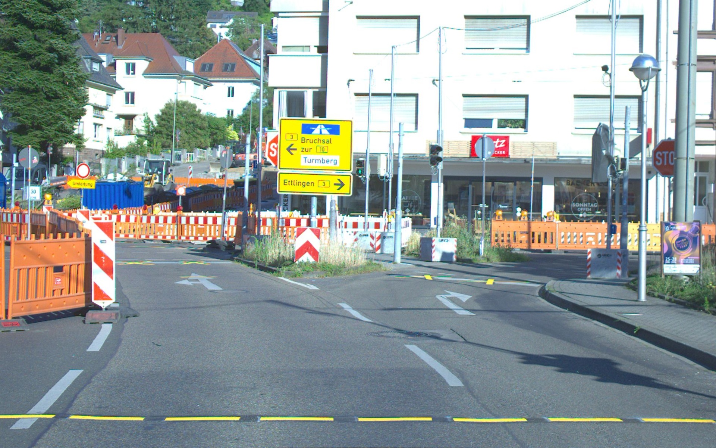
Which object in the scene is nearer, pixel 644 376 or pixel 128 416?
pixel 128 416

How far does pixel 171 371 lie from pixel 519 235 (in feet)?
104

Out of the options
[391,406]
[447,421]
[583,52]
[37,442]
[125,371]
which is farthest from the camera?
[583,52]

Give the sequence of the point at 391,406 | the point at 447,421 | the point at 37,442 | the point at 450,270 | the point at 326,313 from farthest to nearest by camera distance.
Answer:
the point at 450,270 > the point at 326,313 > the point at 391,406 > the point at 447,421 > the point at 37,442

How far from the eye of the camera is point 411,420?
30.0 feet

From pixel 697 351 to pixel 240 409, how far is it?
590 cm

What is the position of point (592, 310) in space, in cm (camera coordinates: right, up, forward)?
(346, -132, 1871)

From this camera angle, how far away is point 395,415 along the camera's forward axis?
929 cm

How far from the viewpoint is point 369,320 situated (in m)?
16.9

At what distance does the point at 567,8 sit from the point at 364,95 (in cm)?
836

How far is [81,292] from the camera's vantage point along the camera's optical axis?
16434mm

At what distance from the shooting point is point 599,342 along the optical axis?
48.3 ft

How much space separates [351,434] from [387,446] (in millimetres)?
504

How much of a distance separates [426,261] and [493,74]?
58.6 feet

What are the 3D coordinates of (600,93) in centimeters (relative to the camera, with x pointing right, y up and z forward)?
(919, 468, 4794)

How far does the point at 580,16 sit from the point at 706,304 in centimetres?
3124

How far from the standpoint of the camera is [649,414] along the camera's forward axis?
9.45 m

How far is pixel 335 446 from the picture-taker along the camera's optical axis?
26.7 feet

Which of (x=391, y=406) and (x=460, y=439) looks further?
(x=391, y=406)

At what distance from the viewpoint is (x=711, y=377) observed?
11774mm

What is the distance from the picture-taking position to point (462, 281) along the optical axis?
25.7 m

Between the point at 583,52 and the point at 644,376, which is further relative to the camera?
the point at 583,52

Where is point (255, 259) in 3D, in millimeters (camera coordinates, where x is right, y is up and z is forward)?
(-2443, -974, 31155)
